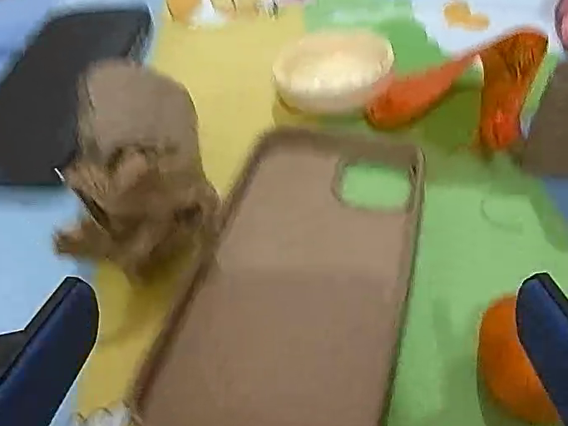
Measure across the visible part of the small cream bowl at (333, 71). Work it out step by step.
True size ≈ 6.1 cm
Edge pixels: (273, 72), (392, 72)
Apparent size = 392 - 273 = 119 px
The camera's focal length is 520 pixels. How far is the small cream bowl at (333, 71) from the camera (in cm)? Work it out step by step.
Depth = focal length · true size / apparent size = 520 · 6.1 / 119 = 26.7 cm
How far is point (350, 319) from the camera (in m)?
0.166
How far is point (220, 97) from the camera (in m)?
0.269
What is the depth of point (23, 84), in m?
0.258
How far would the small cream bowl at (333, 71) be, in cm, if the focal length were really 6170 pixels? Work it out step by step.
Depth = focal length · true size / apparent size = 6170 · 6.1 / 119 = 316.3 cm
